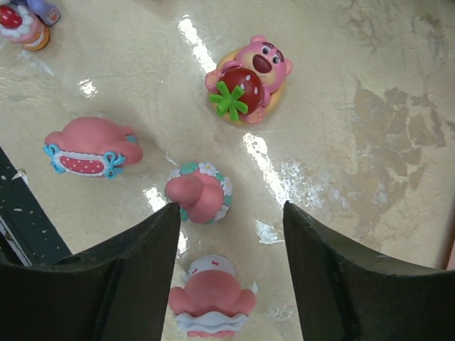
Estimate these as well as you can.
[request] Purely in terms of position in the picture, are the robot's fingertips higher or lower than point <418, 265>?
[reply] Higher.
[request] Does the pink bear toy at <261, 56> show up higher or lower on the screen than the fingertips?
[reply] Higher.
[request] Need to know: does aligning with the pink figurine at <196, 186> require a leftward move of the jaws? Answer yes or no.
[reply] Yes.
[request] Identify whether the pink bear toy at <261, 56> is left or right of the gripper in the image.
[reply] Right.
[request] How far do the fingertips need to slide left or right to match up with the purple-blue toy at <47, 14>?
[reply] Left by 13 centimetres.
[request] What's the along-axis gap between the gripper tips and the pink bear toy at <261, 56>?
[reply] 10 centimetres.
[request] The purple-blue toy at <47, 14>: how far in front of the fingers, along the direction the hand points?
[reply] 13 centimetres.
